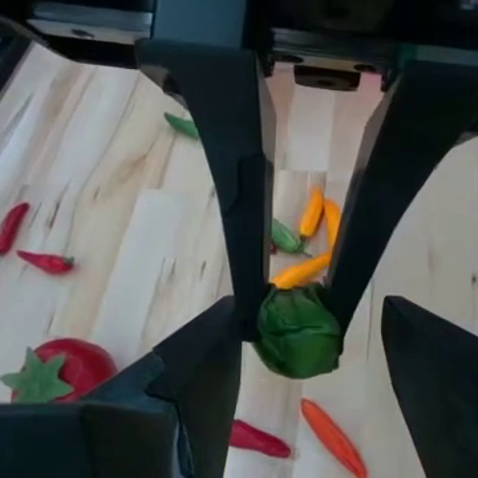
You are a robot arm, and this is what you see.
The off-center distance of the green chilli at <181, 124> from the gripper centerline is 105 millimetres to the left.
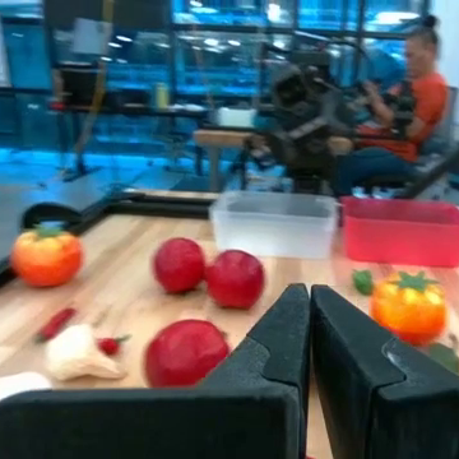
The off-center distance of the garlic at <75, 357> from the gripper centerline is 171 millimetres to the left.
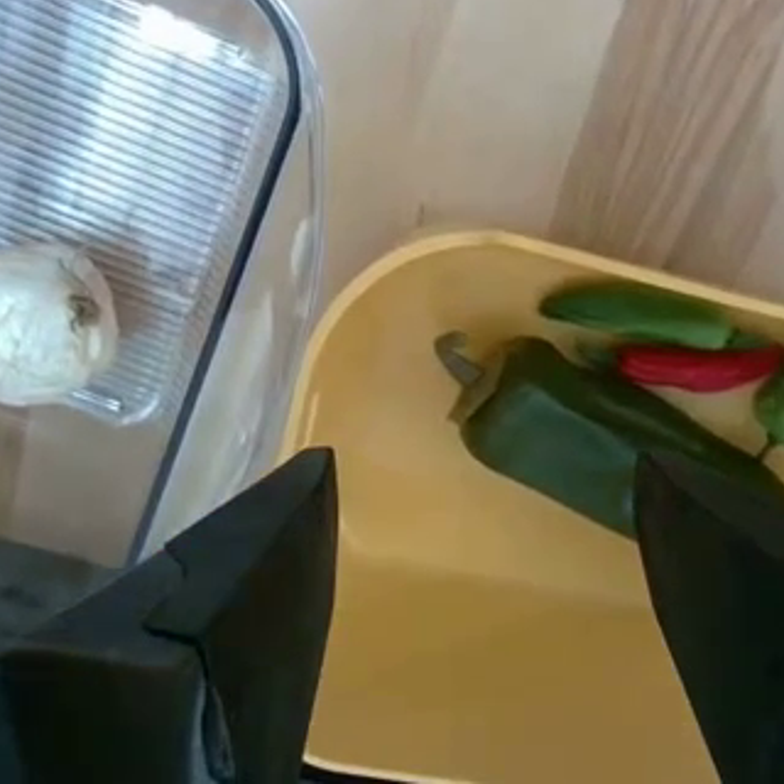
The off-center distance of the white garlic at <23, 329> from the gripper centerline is 108 millimetres to the left.
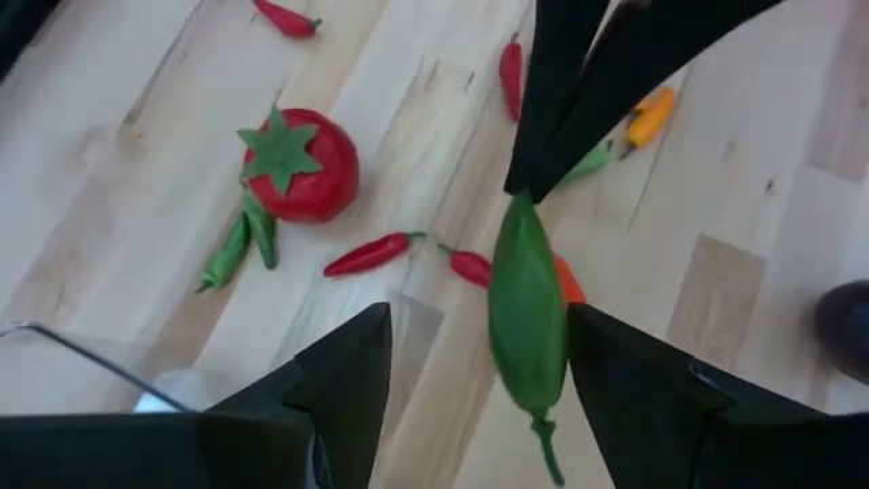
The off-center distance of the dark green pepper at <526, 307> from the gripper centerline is 9 millimetres to the right.
